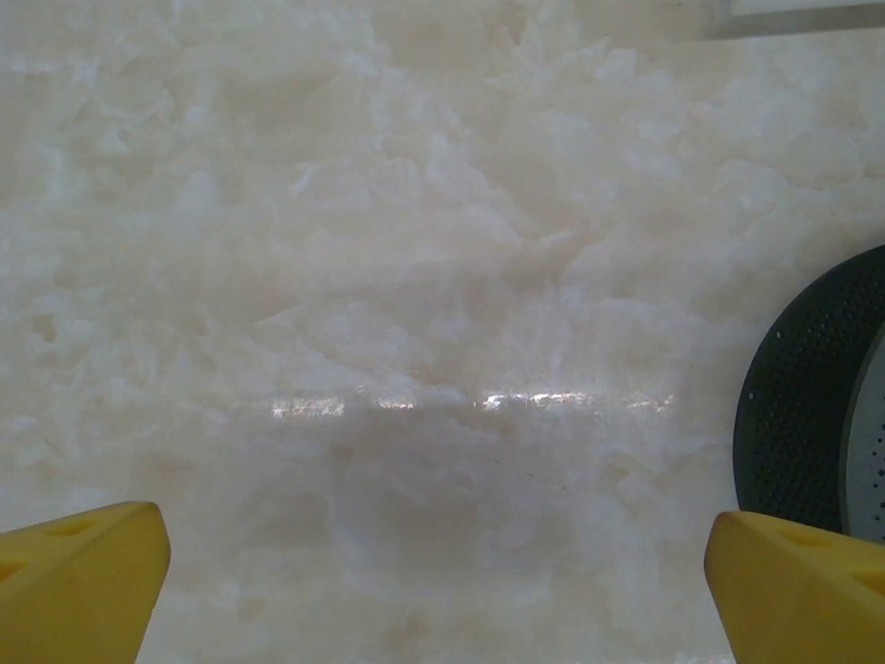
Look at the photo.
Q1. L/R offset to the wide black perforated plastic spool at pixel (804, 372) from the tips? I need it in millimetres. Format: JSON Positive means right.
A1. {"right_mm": 153}

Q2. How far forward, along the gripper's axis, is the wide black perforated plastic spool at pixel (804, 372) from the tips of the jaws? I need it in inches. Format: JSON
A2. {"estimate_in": 5.0}

